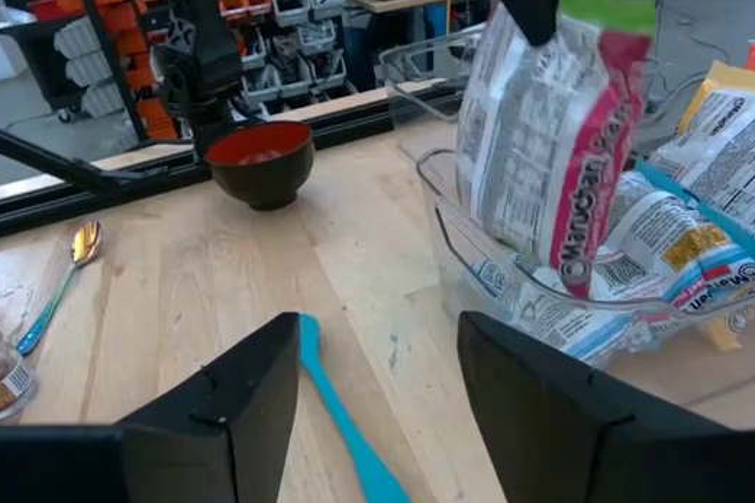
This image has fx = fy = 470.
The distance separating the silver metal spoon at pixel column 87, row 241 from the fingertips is 45.0 cm.
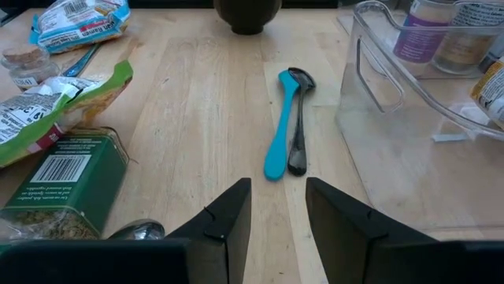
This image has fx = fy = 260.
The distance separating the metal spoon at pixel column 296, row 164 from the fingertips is 11.9 cm.
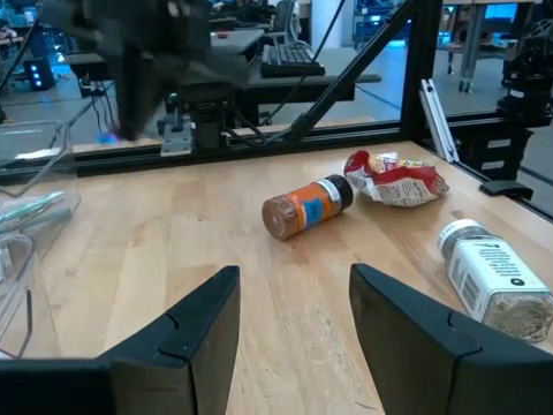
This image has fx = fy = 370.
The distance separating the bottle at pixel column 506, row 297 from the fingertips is 22.4 cm.
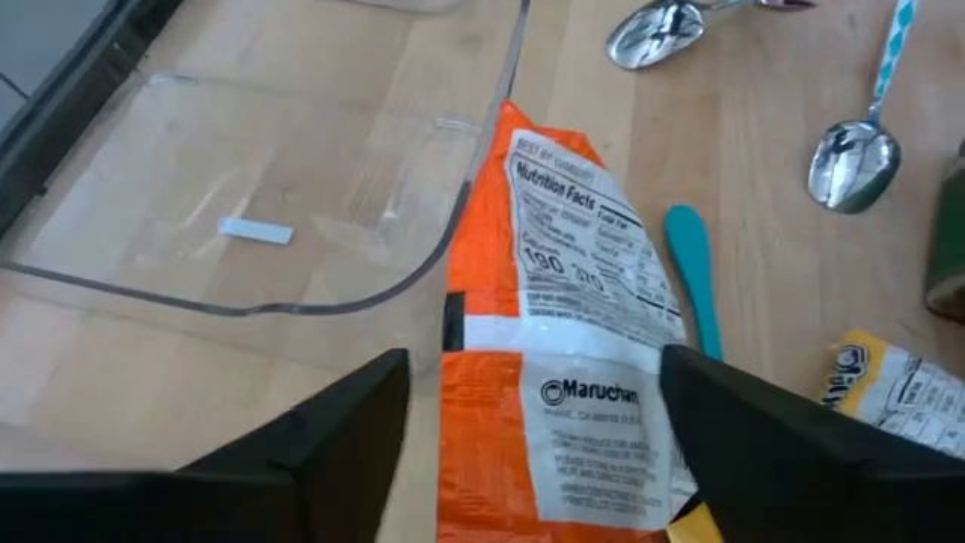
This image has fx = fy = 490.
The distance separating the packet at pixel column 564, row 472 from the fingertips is 2.7 cm.
